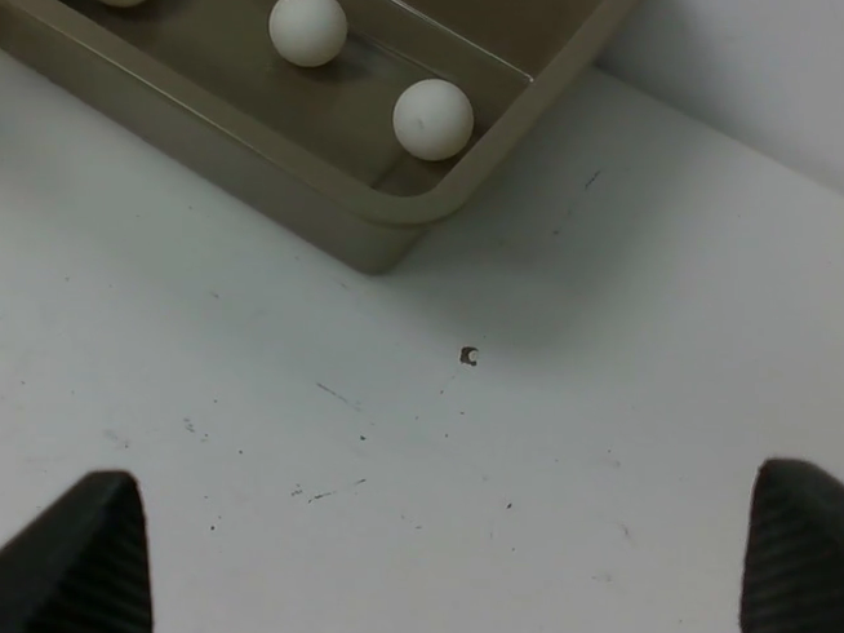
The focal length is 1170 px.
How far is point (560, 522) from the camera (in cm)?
48.5
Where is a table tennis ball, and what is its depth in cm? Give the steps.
Location: (310, 18)
Endpoints: (281, 55), (335, 0)
Apparent span = sqrt((335 - 281)^2 + (55 - 0)^2) = 77 px
Physical span ≈ 3.9 cm
Depth = focal length * physical span / apparent span = 1170 * 3.9 / 77 = 59.3 cm
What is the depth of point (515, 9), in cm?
62.6
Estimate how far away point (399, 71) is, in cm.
62.5
